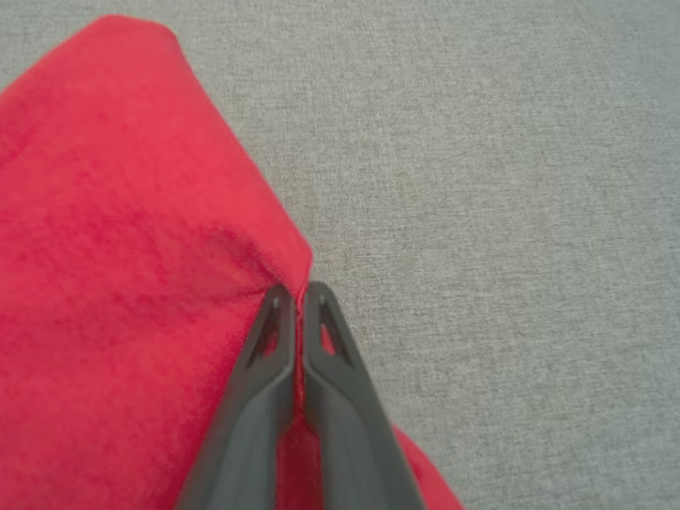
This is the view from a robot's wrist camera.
**How far off is point (x=318, y=98) from point (x=295, y=47)?
[a] 3.0 cm
[b] 1.6 cm
[c] 0.8 cm**
[a] 3.0 cm

**From the camera's point of view, is point (x=642, y=433) more than 10 cm away?
[a] Yes
[b] No**
[a] Yes

**How far does point (x=295, y=47) lie from the point of view of this shot?
[a] 20.3 cm
[b] 46.7 cm
[c] 30.8 cm**
[a] 20.3 cm

**At what distance from the camera does point (x=457, y=415) appear?
[a] 15.6 cm
[b] 29.8 cm**
[a] 15.6 cm

